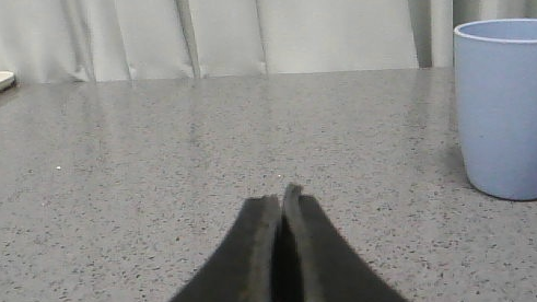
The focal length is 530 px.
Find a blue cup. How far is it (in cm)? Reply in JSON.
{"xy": [520, 66], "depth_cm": 30.5}
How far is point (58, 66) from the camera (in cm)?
72.3
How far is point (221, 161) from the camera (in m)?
0.437
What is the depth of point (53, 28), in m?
0.706
